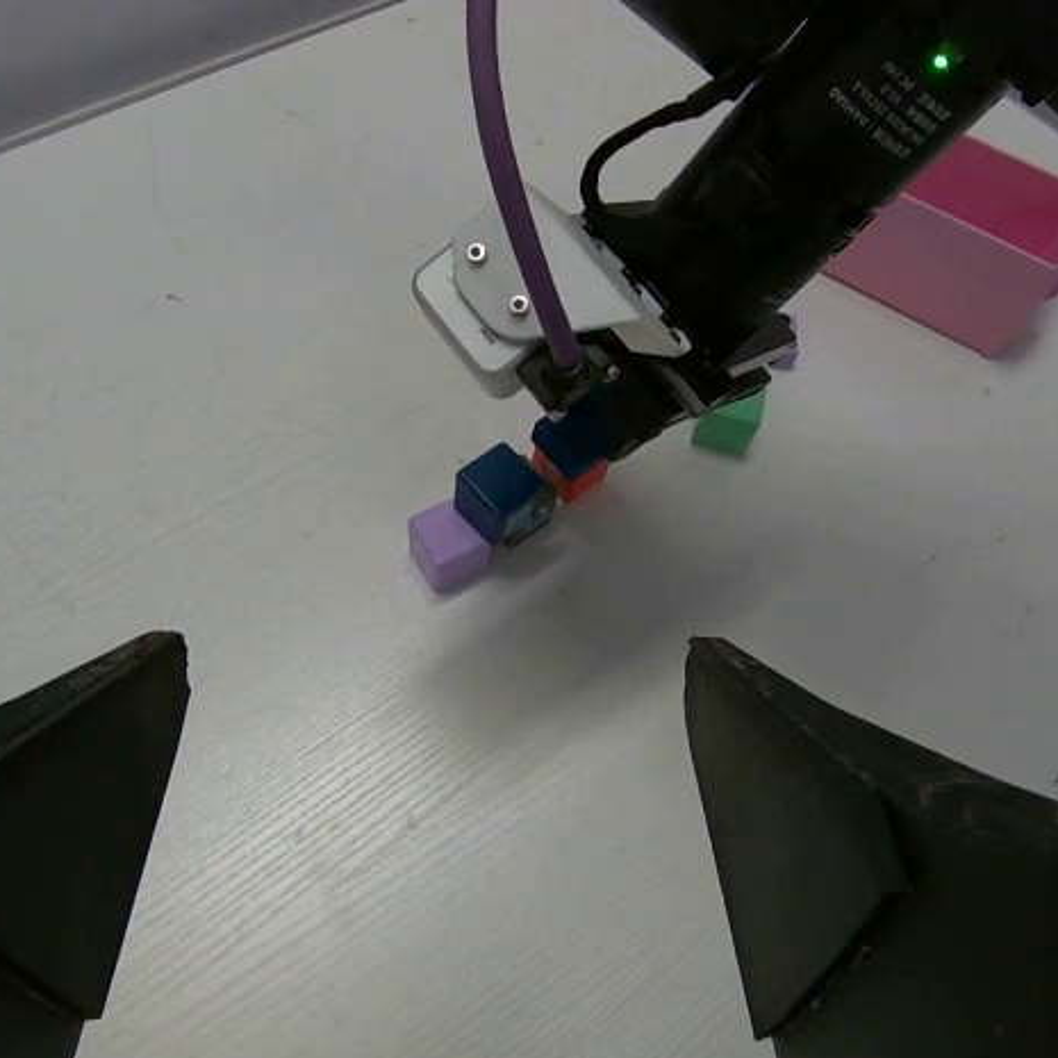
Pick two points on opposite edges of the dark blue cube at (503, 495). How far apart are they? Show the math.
True size ≈ 3.7 cm
Edge pixels: (472, 525), (532, 469)
Size in the image = sqrt((532 - 472)^2 + (525 - 469)^2) = 82 px
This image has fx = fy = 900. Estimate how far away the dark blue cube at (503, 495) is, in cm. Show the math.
Depth = focal length * true size / size in the image = 900 * 3.7 / 82 = 40.6 cm
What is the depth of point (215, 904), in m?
0.371
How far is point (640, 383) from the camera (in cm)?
29.1
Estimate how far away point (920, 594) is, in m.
0.454
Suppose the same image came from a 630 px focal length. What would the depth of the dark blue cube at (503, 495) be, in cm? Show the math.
Depth = focal length * true size / size in the image = 630 * 3.7 / 82 = 28.4 cm
